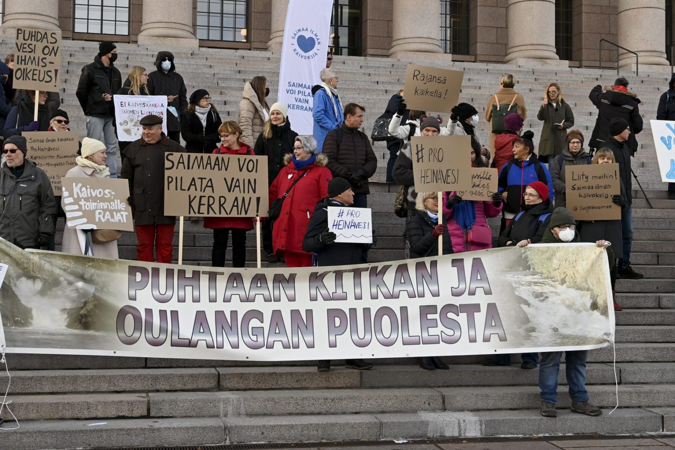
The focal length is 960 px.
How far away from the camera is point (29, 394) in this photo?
8.32m

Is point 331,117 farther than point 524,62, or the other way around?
point 524,62

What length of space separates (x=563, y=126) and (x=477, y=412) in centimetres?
679

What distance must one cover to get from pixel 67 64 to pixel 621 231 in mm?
12336

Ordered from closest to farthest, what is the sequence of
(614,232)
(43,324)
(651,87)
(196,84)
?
(43,324) < (614,232) < (196,84) < (651,87)

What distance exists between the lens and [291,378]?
8859mm

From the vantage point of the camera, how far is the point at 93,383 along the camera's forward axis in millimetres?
8464

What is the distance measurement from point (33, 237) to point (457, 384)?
4341mm

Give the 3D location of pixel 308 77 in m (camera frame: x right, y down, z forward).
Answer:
(-0.42, -2.16, 13.98)

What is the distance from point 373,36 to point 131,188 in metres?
21.8

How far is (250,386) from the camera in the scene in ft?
28.9

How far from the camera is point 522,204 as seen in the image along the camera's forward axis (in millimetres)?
10663

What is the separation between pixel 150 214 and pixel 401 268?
2.81m

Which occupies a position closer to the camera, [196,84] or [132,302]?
[132,302]

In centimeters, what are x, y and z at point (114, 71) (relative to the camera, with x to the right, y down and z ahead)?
(-299, -205, 1273)

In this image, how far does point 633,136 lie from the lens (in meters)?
14.0

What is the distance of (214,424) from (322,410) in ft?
3.41

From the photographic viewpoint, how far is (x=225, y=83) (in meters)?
19.4

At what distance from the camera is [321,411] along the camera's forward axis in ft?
27.8

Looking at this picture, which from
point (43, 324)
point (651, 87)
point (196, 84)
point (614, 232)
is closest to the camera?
point (43, 324)

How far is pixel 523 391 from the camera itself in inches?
353

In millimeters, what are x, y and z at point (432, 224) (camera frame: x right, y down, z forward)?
(980, -8, 9925)

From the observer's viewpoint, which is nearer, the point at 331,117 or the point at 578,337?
the point at 578,337
